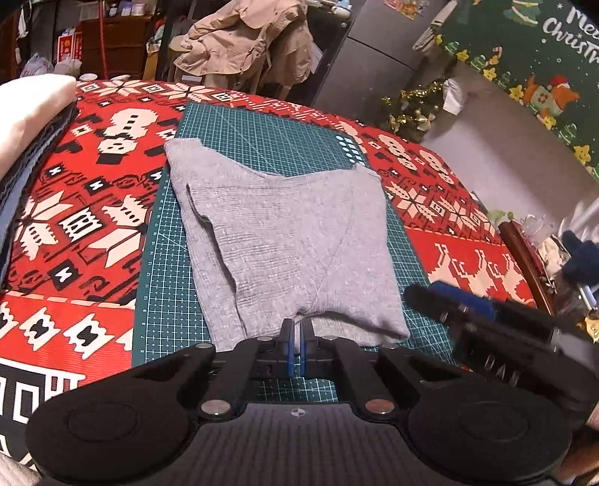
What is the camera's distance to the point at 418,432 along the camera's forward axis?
1.90 inches

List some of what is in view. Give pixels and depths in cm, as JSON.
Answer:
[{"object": "grey garment", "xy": [285, 232], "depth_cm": 23.7}, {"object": "cutting mat", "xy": [262, 123], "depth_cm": 39.1}]

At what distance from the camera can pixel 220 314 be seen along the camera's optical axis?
0.18m

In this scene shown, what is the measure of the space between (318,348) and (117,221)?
0.20 m

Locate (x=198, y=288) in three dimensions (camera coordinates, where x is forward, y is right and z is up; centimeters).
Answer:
(19.1, -7.1, -2.0)

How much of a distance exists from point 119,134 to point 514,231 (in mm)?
899

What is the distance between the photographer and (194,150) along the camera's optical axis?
0.25 metres

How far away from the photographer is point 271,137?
37.3 centimetres

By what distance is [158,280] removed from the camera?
191mm

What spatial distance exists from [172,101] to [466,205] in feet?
1.93

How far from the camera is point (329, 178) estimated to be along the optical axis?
305mm

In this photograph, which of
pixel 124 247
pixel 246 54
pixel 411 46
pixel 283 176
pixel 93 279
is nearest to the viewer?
pixel 93 279

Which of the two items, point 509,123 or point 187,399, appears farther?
point 509,123

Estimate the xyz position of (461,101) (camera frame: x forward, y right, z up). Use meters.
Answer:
(1.063, 0.824, 0.812)

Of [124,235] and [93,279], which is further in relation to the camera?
[124,235]

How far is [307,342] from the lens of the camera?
11.6 centimetres

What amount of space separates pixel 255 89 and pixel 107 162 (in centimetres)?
96.4

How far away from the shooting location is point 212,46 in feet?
2.47
